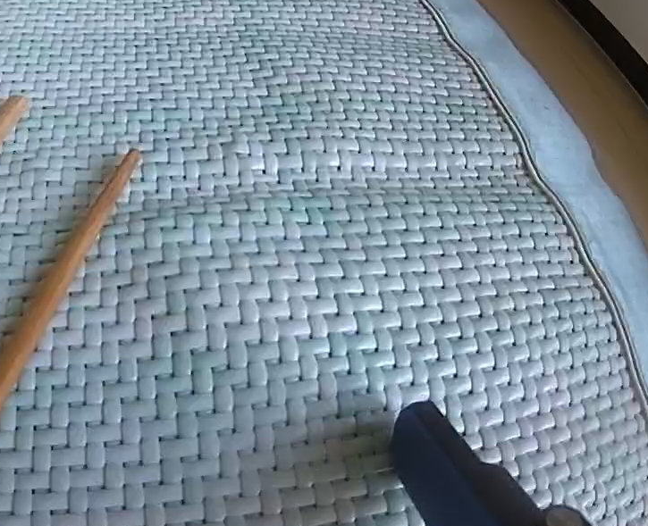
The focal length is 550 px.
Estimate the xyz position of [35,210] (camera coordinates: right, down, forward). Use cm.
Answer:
(-7.7, -1.4, 13.4)

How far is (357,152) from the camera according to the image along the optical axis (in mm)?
173

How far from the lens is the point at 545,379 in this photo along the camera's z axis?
141 mm

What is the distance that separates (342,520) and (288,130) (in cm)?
11.5

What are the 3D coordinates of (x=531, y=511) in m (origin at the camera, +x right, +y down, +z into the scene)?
(0.036, 0.039, 0.079)

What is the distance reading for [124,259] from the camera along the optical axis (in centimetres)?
13.0

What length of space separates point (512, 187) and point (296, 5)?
118 millimetres

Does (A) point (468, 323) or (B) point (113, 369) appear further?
(A) point (468, 323)

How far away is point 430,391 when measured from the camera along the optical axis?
0.13 meters

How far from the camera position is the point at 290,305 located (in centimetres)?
13.4

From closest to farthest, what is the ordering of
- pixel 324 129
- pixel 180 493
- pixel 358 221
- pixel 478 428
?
pixel 180 493
pixel 478 428
pixel 358 221
pixel 324 129

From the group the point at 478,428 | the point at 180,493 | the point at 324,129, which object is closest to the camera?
the point at 180,493

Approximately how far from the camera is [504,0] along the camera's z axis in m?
0.28

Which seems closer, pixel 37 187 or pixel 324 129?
pixel 37 187

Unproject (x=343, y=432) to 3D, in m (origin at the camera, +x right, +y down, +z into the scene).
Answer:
(0.006, 0.038, 0.120)

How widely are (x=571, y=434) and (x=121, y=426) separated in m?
0.12

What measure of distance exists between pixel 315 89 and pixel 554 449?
13.7 centimetres

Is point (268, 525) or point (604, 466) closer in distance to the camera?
point (268, 525)

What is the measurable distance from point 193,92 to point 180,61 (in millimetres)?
18

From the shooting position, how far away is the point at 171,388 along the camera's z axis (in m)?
0.12

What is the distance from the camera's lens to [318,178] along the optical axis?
0.16 metres

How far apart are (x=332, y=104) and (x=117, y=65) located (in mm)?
76

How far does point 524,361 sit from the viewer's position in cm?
14.3
